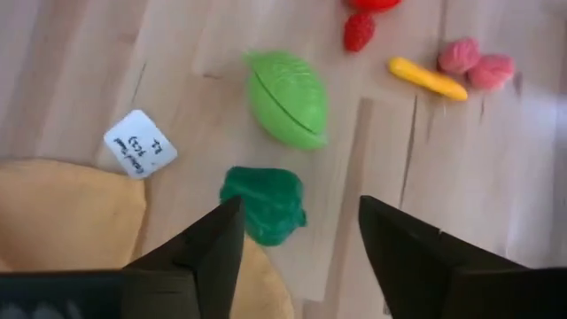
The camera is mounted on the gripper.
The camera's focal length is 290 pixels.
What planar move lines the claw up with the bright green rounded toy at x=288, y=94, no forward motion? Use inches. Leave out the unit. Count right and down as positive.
-0.3, -1.2
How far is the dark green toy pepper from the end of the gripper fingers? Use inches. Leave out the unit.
2.6
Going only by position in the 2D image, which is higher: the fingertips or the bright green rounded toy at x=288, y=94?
the bright green rounded toy at x=288, y=94
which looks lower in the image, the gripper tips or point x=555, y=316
point x=555, y=316
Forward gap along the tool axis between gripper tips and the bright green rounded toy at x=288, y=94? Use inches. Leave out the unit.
3.1
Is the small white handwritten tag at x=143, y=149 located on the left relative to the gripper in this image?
yes
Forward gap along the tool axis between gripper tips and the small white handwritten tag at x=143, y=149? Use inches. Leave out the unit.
3.9
